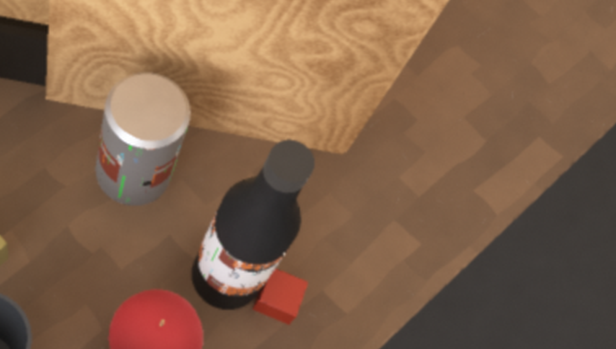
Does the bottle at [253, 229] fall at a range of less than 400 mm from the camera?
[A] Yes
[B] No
B
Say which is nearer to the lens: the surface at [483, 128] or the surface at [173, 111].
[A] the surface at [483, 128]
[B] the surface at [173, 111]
B
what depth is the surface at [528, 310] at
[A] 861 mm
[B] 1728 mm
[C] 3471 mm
B
